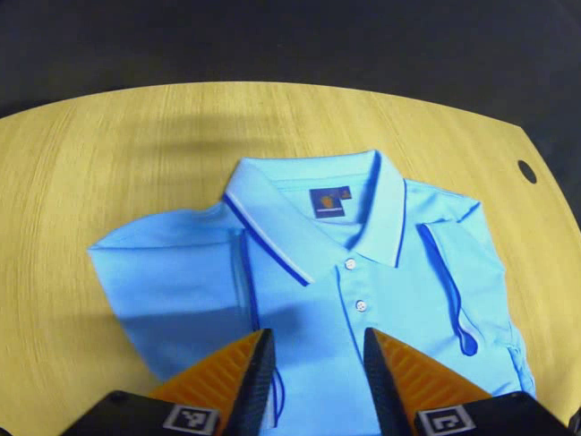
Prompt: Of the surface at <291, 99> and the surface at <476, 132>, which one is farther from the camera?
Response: The surface at <476, 132>.

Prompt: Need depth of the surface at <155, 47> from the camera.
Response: 0.222 meters.

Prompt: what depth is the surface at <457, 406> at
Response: 0.060 meters.

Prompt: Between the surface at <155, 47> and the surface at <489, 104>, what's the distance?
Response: 0.504 meters.

